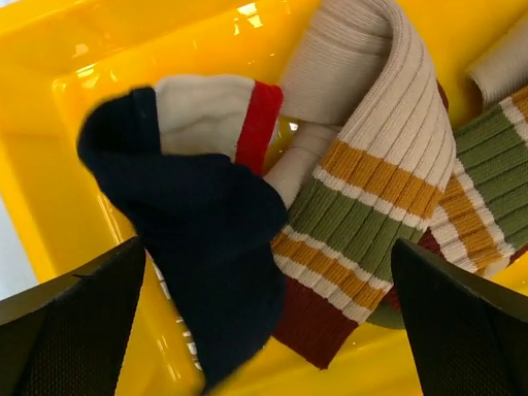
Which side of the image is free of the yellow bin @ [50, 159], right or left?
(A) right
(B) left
A
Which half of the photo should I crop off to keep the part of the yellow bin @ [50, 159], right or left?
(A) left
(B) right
B
